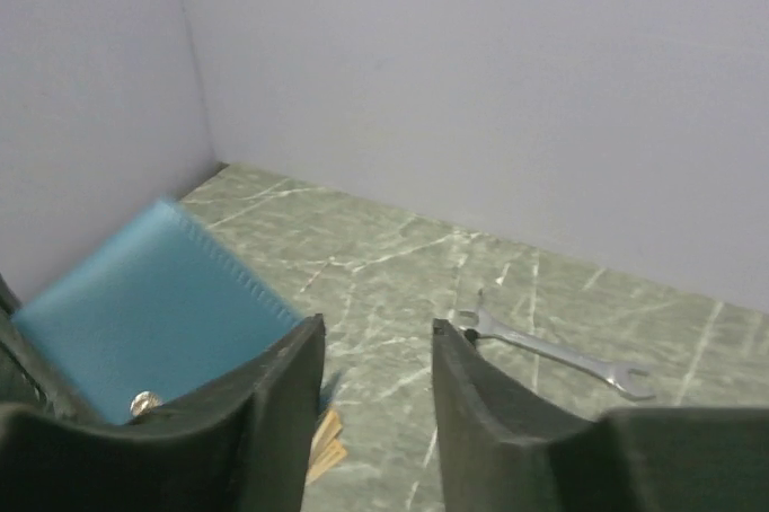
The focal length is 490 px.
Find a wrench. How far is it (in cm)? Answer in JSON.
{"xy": [612, 372], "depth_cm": 54.0}
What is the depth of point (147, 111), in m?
0.705
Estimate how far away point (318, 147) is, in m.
0.761
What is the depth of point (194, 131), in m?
0.803
